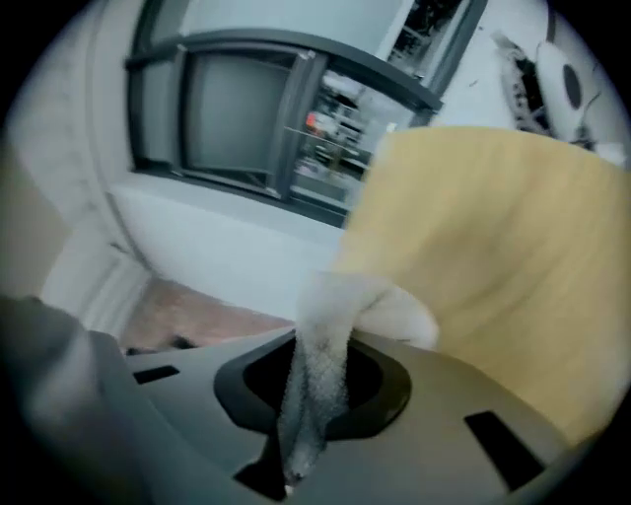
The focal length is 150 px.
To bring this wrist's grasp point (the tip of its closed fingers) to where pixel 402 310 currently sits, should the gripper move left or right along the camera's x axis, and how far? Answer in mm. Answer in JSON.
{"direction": "right", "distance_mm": 80}

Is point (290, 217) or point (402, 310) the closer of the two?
point (402, 310)

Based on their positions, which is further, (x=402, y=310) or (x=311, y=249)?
(x=311, y=249)

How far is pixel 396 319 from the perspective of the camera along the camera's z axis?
4.33 inches

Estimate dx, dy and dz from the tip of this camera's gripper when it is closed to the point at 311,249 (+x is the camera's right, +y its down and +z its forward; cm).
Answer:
(-2.3, -7.7, 72.0)

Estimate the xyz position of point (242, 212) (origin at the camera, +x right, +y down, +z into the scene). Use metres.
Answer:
(-0.432, -0.237, 0.798)

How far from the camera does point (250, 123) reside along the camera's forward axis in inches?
30.43

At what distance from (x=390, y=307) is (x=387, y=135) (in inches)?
17.32

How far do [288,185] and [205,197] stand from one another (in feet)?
1.799

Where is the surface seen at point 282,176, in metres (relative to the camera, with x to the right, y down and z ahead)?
(-0.209, -0.477, 0.847)

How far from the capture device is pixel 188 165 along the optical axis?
0.871 m

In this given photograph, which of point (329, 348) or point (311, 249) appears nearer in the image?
point (329, 348)

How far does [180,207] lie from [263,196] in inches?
21.08

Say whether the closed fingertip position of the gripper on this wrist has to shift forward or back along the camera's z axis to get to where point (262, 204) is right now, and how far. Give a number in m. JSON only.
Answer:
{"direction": "forward", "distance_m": 0.803}

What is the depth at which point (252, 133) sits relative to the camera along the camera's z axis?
2.695 feet

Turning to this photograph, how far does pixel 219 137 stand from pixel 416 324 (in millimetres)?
1373

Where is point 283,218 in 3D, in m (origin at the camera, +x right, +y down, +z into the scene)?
(-0.198, -0.209, 0.869)

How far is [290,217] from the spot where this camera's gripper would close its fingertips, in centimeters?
84.7

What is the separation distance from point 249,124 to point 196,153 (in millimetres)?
482

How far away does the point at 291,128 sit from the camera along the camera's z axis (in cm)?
65.5

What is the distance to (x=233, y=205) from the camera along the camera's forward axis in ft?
2.690

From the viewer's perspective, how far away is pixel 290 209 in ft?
3.098

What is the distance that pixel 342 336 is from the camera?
0.282 ft

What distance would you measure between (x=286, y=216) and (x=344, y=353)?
0.884m

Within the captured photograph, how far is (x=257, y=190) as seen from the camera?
0.908m
